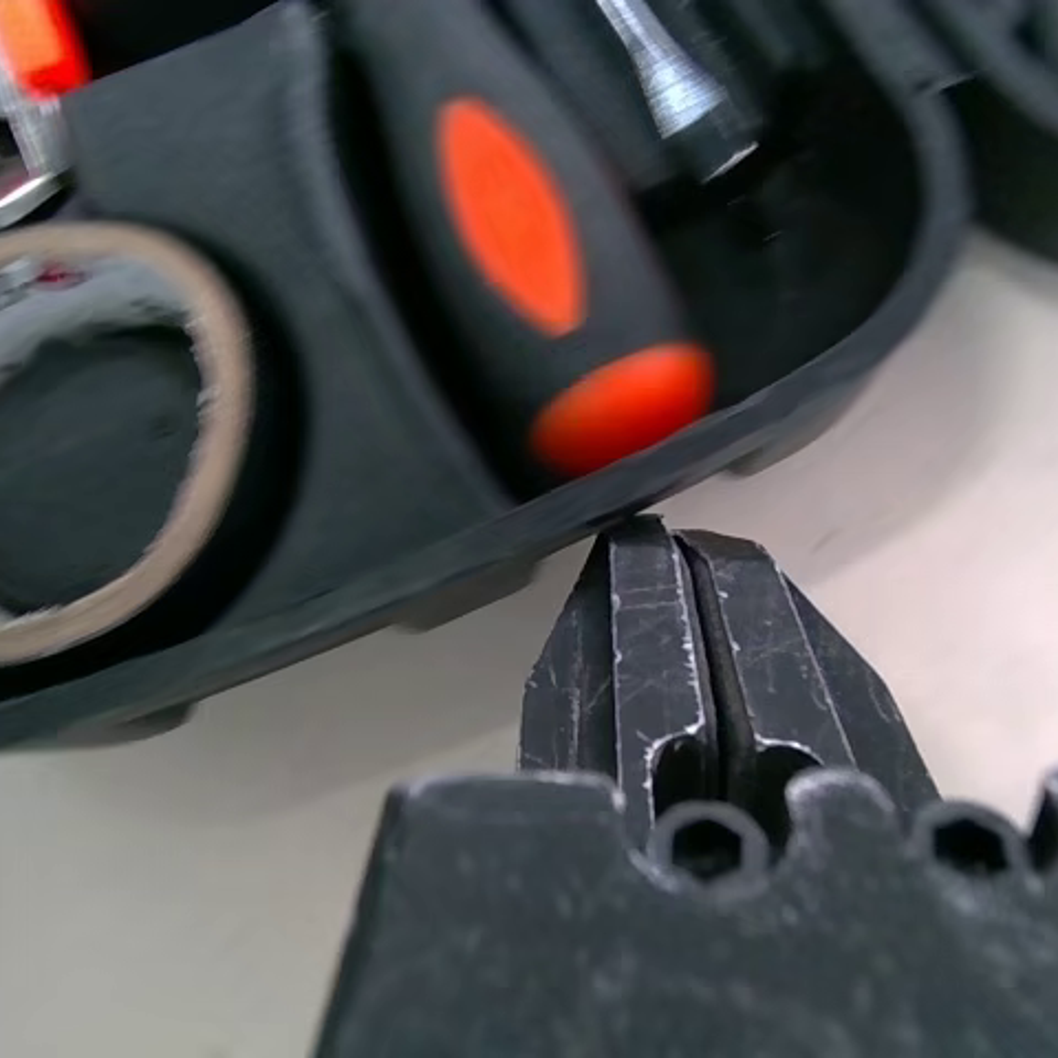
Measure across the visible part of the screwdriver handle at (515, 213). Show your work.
Physical size ≈ 2.4 cm
Edge pixels: (426, 260), (604, 168)
Apparent size = √((604 - 426)² + (260 - 168)²) = 200 px
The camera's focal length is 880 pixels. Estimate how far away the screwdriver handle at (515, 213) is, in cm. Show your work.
Depth = focal length × physical size / apparent size = 880 × 2.4 / 200 = 10.6 cm
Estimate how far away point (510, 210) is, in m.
0.104
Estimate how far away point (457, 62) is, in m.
0.109
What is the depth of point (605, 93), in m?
0.118
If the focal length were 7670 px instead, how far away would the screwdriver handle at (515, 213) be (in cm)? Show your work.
Depth = focal length × physical size / apparent size = 7670 × 2.4 / 200 = 92.0 cm
